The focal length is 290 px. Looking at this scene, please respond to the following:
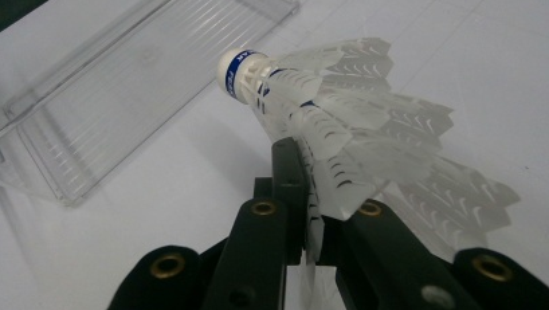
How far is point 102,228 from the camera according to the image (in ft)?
0.653

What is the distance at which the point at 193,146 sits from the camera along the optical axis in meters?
0.214

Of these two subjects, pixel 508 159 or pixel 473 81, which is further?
pixel 473 81

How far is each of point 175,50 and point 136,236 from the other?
6.49 inches

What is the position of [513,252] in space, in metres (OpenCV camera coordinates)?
(0.123, 0.050, 0.148)

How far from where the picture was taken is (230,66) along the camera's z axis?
156 millimetres

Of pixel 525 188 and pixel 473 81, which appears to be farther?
pixel 473 81

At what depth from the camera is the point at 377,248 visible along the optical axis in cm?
6.0

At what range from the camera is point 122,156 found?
0.729 ft

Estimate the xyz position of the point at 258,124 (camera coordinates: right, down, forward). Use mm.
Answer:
(-12, -22, 212)

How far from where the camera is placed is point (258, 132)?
0.209m

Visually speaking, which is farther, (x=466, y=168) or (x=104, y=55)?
(x=104, y=55)

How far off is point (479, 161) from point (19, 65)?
1.373 feet

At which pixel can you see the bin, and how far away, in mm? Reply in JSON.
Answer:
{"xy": [106, 95], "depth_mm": 254}

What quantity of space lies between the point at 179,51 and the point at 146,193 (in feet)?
0.436

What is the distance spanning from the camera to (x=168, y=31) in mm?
277

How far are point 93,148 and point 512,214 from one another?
0.936ft

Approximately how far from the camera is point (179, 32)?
0.273 m
